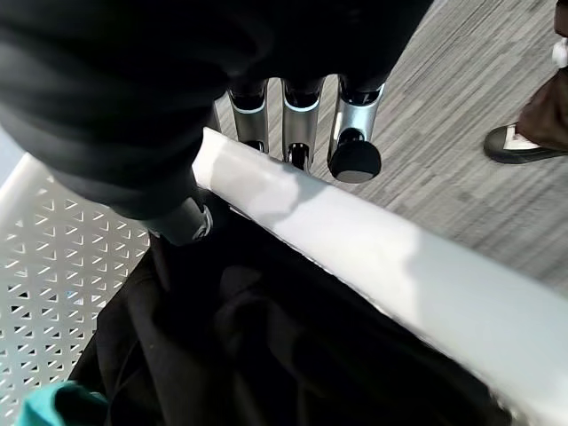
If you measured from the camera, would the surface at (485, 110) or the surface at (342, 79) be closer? the surface at (342, 79)
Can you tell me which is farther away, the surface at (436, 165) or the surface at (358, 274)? the surface at (436, 165)
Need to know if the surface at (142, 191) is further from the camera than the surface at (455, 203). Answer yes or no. no
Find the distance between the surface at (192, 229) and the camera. 3.8 in
